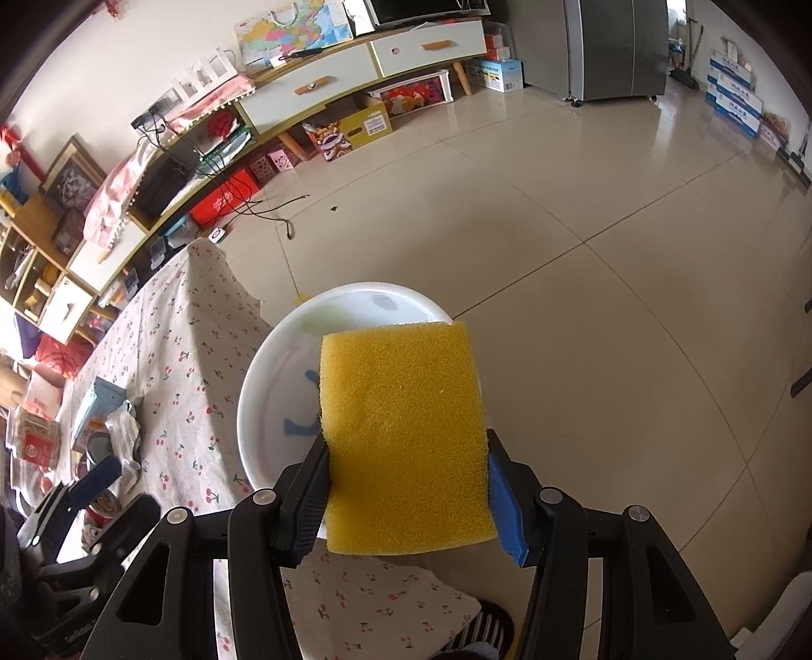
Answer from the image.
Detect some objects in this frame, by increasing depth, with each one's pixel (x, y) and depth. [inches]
white plastic basin: [278, 410]; 10.3 in
floral tablecloth: [185, 346]; 10.5 in
yellow cardboard box: [346, 125]; 32.7 in
red box: [240, 187]; 36.6 in

